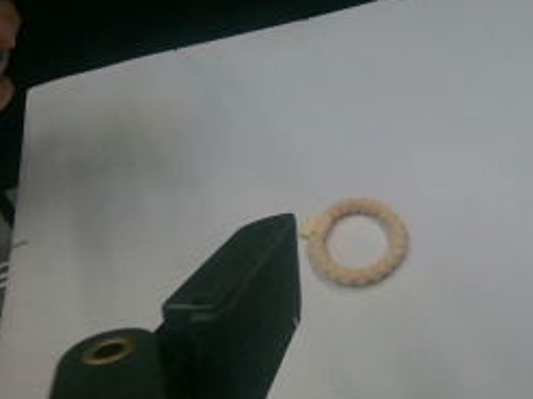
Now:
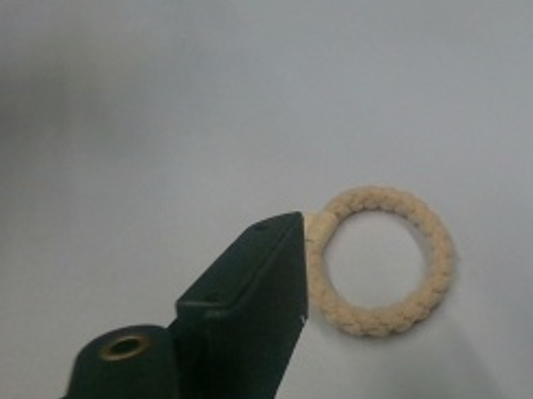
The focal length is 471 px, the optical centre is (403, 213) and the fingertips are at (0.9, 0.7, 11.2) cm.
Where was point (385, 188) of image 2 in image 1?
[363, 199]
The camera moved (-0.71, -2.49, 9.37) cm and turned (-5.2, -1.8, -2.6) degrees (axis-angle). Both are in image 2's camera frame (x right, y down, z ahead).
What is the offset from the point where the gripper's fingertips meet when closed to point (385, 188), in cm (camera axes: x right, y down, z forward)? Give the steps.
In image 1: (363, 199)
Lens distortion: small
Corrected for the turn = (363, 199) rotated by (5.2, 1.8, 2.6) degrees = (379, 155)
Shift in y = 155 − 188 = -33 px
Pixels from centre = 155 − 213 = -58 px
Depth = (focal length × move down − pixels from centre × move ahead) ÷ shift = (471 × (-2.49) − (-58) × 9.37) ÷ (-33) = (-1172.79 − (-543.46)) ÷ (-33) = -629.33 ÷ (-33) = 19.1 cm
Right of the camera = (x − centre x) × depth ÷ focal length = (385 − 403) × 19.1 ÷ 471 = -0.7 cm
Down from the camera = (y − centre y) × depth ÷ focal length = (188 − 213) × 19.1 ÷ 471 = -1.0 cm
From the fingertips = (right, down, depth) − fingertips = (-0.7, -1.0, 19.1) − (0.9, 0.7, 11.2) = (-1.6, -1.7, 7.9) cm
Between the fingers? no
